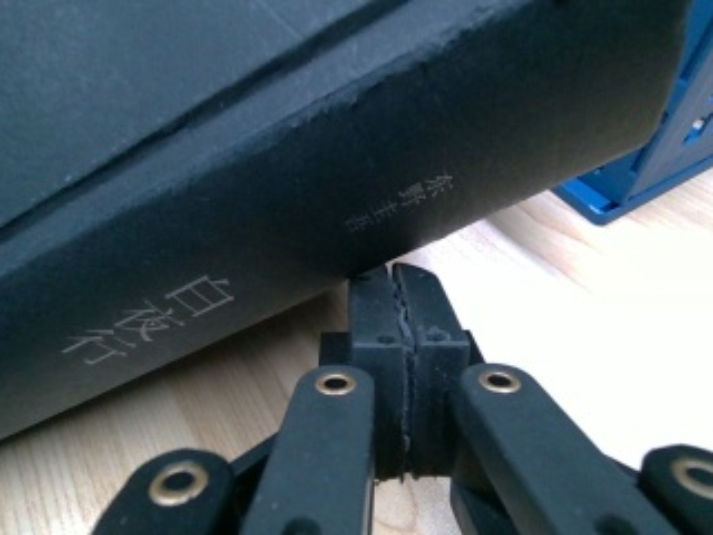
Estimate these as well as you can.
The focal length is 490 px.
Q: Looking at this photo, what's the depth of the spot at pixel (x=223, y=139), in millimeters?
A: Roughly 75 mm.
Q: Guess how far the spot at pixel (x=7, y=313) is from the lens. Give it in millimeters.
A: Roughly 83 mm.
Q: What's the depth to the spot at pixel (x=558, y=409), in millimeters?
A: Roughly 63 mm.
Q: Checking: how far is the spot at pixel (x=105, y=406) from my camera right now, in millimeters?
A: Roughly 141 mm.
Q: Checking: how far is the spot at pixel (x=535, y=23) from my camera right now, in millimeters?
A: Roughly 69 mm.
